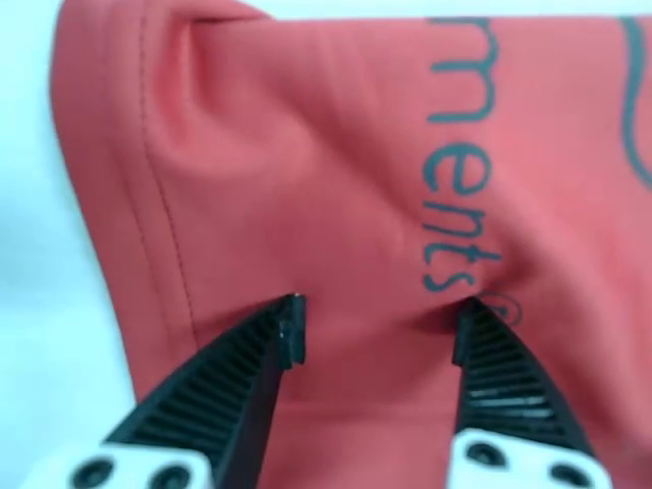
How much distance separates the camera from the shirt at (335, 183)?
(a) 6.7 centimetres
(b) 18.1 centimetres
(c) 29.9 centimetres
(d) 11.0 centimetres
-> (d) 11.0 centimetres
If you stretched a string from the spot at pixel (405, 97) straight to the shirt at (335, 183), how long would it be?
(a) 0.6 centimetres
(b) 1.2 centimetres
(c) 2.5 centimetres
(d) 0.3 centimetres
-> (c) 2.5 centimetres
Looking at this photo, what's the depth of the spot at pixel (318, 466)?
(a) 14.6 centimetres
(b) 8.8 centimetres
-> (a) 14.6 centimetres
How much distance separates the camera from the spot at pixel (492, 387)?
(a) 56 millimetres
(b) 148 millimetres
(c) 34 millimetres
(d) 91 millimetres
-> (d) 91 millimetres
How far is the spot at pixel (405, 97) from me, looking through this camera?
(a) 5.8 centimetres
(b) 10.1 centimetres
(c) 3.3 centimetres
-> (b) 10.1 centimetres
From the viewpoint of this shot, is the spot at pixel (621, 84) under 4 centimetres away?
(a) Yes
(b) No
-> (b) No
